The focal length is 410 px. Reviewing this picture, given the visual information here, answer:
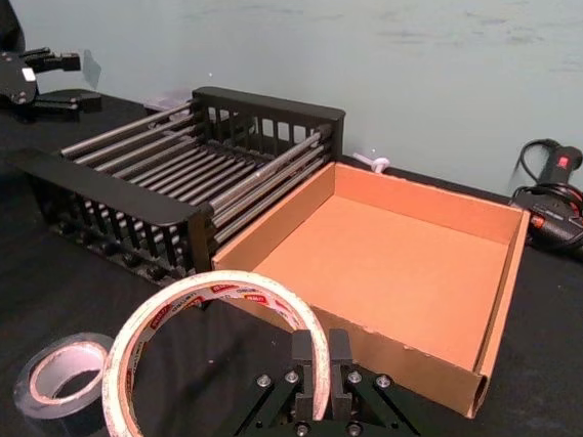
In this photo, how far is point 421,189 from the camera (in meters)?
0.400

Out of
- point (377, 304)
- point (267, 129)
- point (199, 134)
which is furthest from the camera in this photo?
point (267, 129)

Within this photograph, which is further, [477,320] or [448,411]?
[477,320]

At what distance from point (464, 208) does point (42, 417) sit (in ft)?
1.188

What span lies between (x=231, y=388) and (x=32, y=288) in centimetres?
20.6

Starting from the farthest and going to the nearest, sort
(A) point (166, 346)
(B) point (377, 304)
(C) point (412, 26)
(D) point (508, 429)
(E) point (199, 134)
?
(E) point (199, 134) → (C) point (412, 26) → (B) point (377, 304) → (A) point (166, 346) → (D) point (508, 429)

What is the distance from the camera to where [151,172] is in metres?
0.491

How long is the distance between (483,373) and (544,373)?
0.256ft

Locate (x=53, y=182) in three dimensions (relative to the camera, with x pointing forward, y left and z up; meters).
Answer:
(0.319, 0.186, 0.028)

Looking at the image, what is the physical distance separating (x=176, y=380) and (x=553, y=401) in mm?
238

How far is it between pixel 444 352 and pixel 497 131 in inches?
10.89

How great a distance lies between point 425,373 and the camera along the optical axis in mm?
236

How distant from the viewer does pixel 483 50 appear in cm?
40.8

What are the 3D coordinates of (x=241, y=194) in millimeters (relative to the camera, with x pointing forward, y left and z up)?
(327, 40, 19)

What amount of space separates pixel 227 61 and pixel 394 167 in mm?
303

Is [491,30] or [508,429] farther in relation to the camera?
[491,30]

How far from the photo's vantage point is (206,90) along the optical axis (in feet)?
1.731

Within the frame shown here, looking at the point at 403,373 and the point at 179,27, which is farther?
the point at 179,27

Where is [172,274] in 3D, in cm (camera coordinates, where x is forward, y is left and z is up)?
(33.2, 9.7, -4.6)

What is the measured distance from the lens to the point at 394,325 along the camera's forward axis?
11.69 inches

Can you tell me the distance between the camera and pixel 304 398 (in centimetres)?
14.6

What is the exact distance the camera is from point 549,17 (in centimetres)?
36.4

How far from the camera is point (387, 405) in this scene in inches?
5.56
